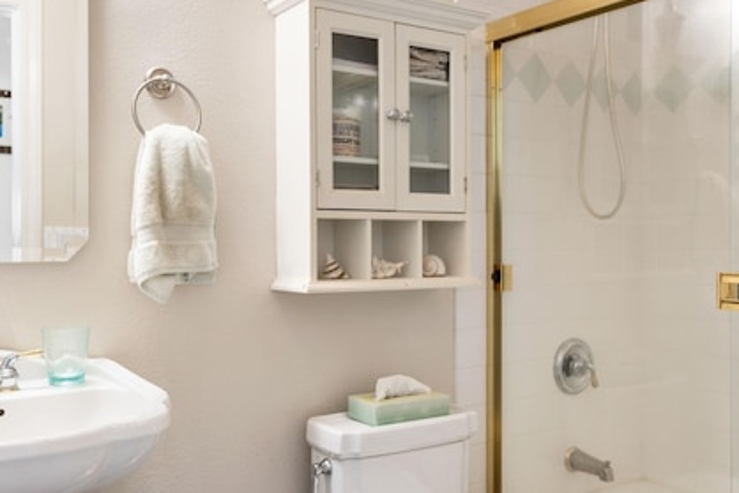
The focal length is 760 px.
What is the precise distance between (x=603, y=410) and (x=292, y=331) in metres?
0.96

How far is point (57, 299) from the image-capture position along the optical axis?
1.60 m

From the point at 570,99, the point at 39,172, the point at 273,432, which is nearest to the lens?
the point at 39,172

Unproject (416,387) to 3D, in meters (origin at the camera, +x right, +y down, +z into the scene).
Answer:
(0.12, 0.37, 1.95)

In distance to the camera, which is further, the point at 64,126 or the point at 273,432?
the point at 273,432

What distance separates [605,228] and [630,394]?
479mm

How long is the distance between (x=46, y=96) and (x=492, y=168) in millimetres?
1278

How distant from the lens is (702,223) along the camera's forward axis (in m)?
1.96

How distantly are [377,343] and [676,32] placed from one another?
1092 millimetres

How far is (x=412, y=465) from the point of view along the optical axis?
6.07ft

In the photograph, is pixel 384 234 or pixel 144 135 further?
pixel 384 234

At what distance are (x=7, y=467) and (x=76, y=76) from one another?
34.5 inches

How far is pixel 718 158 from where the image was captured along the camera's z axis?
1.93 meters

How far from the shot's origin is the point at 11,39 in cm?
155

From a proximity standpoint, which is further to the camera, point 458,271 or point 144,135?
point 458,271

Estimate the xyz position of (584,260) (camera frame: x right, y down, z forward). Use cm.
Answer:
(62, 4, 223)

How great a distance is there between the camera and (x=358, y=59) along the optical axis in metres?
1.85

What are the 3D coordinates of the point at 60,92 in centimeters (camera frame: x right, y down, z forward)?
(-66, -33, 159)

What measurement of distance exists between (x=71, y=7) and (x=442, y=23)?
0.90 metres

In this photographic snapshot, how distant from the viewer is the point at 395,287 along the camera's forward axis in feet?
6.17

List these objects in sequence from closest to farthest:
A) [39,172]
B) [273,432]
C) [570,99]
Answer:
[39,172]
[273,432]
[570,99]

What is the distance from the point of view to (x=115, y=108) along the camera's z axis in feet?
5.49

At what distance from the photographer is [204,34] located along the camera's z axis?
180cm
